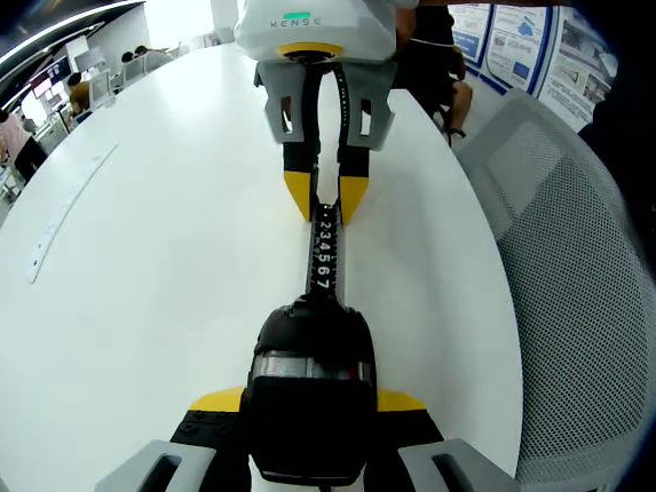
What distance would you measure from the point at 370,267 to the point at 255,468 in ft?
0.553

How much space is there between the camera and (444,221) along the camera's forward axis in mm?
225

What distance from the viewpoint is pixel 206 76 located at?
1.759 ft

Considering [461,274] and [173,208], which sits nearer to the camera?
[461,274]

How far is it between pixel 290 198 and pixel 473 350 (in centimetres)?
20.8

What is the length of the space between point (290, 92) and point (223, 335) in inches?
6.74

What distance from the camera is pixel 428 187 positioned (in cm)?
25.3

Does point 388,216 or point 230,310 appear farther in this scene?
point 388,216

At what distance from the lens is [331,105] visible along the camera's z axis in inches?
14.28

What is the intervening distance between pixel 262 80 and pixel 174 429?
0.245 meters

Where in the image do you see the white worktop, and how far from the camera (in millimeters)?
[161, 269], 176 millimeters

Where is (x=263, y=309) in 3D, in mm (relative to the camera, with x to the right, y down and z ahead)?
(-45, 44, 164)

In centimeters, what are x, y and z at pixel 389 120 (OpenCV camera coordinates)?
(4.0, -8.3, 14.1)

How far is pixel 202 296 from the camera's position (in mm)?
165

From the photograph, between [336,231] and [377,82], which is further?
[336,231]

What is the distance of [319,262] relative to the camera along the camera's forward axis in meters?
0.174

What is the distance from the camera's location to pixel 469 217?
0.764 feet

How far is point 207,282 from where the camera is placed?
173 mm

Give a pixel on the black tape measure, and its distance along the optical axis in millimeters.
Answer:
(311, 354), 72 millimeters
